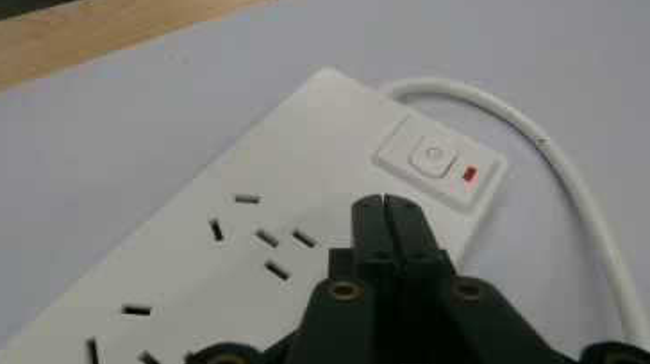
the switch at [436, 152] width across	13 mm
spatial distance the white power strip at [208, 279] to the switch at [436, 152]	85 mm
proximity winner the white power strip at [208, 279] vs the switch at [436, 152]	The white power strip
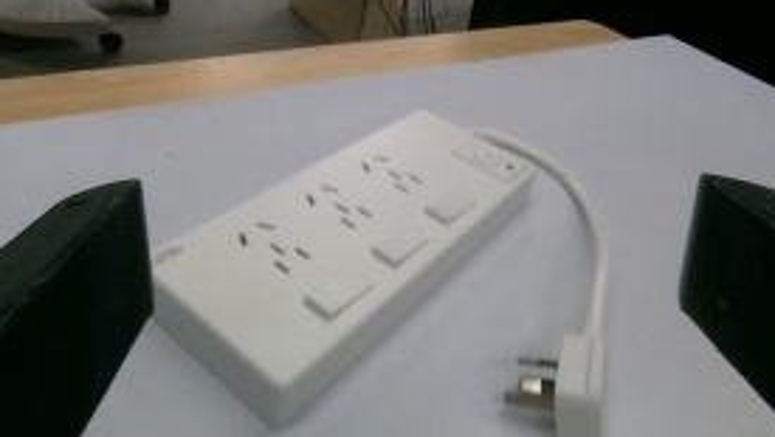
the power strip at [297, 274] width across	88 mm
